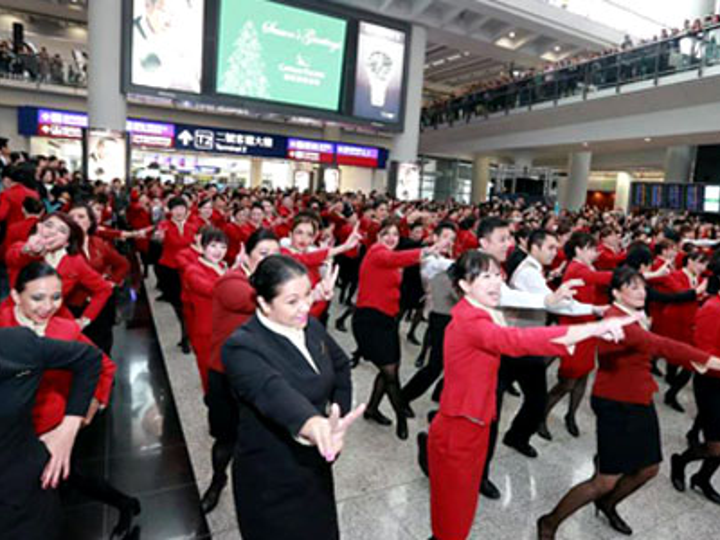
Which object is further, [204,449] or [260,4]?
[260,4]

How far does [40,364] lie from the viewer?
164 cm

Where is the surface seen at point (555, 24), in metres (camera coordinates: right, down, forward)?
(6.72, -8.42, 17.03)

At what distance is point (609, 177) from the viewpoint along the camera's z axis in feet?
103

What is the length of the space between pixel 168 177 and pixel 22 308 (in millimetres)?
19224

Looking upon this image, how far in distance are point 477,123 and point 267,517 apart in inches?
818

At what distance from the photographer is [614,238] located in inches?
227

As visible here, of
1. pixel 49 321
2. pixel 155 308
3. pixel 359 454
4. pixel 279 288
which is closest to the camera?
pixel 279 288

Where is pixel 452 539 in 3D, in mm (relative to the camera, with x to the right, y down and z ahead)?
(430, 1236, 2312)

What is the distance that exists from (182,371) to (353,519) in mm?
2736

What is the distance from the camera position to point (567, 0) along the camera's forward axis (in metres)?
17.7

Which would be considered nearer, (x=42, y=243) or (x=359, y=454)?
(x=42, y=243)

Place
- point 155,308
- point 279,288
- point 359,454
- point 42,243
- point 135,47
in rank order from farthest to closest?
point 135,47, point 155,308, point 359,454, point 42,243, point 279,288

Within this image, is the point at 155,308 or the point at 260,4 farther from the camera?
the point at 260,4

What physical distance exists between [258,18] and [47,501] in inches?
546

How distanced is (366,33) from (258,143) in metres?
5.77

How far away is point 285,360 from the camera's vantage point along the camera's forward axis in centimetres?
167

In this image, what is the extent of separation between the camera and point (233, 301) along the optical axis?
2685mm

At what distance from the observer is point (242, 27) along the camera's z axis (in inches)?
523

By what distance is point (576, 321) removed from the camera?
411cm

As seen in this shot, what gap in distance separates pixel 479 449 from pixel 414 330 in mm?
4632

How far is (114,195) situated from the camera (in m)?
10.3

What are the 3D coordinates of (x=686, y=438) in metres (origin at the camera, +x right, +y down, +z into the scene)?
(2.72, 1.40, 4.06)
